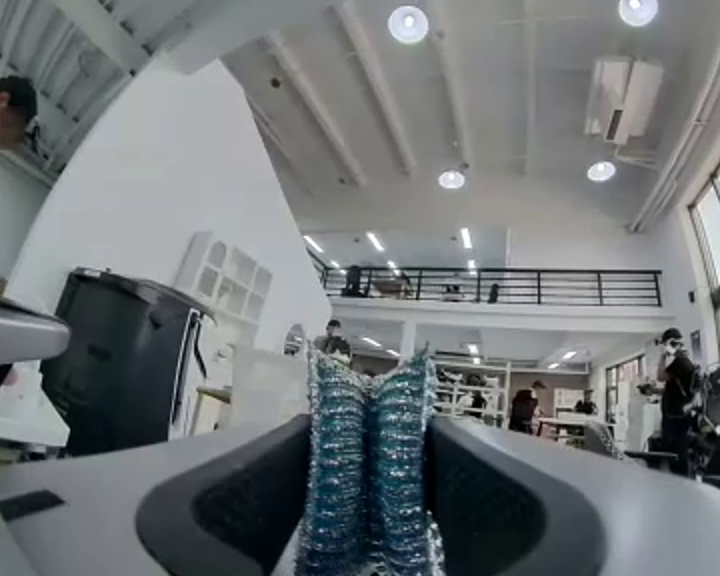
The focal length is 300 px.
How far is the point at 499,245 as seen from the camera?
5.43m

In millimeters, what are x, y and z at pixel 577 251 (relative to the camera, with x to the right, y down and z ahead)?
(3914, -642, 4687)

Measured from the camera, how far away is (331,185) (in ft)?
22.91

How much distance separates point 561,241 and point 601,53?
10.496ft

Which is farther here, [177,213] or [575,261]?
[575,261]

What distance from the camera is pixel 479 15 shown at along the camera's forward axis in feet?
9.52

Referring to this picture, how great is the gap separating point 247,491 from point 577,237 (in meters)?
6.23

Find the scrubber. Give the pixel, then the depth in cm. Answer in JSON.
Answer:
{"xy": [365, 463], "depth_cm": 8.9}

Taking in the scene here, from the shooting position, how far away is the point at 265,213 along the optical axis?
10.940 feet

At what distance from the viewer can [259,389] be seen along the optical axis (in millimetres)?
902

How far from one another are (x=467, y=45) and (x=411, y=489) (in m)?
4.96

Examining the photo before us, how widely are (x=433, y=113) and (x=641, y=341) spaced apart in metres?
5.39

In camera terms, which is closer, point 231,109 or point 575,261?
point 231,109

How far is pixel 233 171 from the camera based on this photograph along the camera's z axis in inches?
113.44

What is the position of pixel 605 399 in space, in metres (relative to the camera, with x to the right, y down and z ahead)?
(4.439, 2.092, 4.414)

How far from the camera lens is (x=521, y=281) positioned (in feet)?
16.43

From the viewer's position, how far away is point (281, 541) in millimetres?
75

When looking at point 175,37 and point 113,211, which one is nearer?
point 175,37
